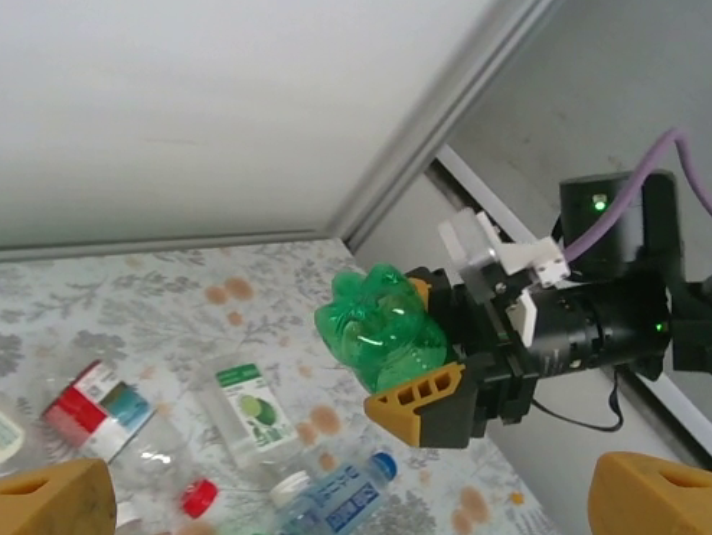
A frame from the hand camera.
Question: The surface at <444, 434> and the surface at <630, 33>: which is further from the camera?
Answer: The surface at <630, 33>

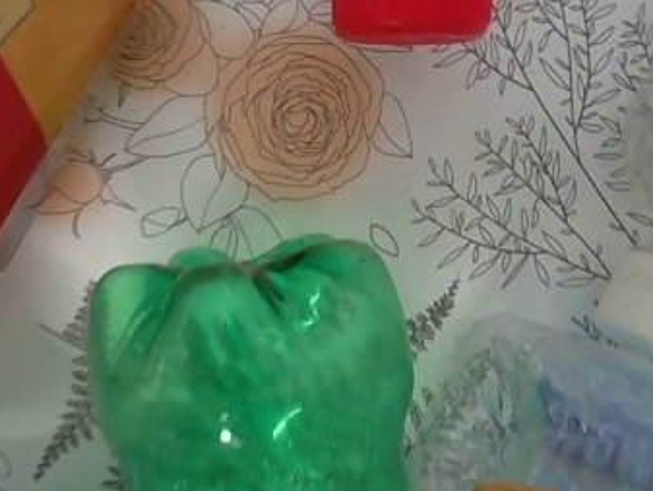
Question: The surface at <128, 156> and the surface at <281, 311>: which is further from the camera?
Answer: The surface at <128, 156>

